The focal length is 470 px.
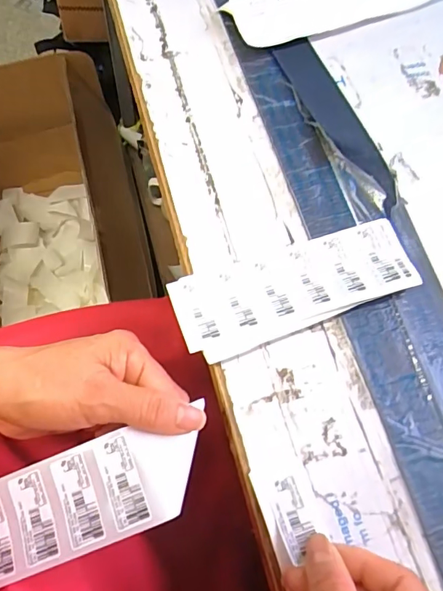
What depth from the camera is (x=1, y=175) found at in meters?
1.06

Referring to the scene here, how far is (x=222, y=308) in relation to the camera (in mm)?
310

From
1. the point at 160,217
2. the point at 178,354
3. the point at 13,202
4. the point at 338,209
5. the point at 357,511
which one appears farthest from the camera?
the point at 13,202

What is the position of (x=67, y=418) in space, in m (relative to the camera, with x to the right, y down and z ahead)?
(-0.081, 0.065, 0.242)

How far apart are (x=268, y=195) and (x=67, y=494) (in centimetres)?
24.5

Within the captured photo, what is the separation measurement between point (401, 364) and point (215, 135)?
22.1 centimetres

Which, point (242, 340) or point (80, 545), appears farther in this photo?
point (242, 340)

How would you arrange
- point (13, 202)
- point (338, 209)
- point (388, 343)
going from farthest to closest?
point (13, 202)
point (338, 209)
point (388, 343)

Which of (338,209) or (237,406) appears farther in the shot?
(338,209)

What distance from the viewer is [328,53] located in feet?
1.35

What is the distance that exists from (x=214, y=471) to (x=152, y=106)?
30.7cm

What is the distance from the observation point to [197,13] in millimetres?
428

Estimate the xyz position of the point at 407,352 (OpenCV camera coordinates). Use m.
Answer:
(0.122, 0.037, 0.321)

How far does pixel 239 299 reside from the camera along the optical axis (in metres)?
0.31

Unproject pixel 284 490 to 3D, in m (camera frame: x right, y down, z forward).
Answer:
(0.036, 0.113, 0.280)

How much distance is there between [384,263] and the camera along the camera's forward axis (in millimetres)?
328

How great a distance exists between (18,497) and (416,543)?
226 millimetres

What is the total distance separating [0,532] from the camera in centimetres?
24.7

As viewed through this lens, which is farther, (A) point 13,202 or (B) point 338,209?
(A) point 13,202

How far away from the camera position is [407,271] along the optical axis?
0.33 m

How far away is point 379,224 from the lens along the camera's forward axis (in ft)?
1.12

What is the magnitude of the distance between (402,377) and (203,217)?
0.17 metres

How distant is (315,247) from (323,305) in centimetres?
4.2
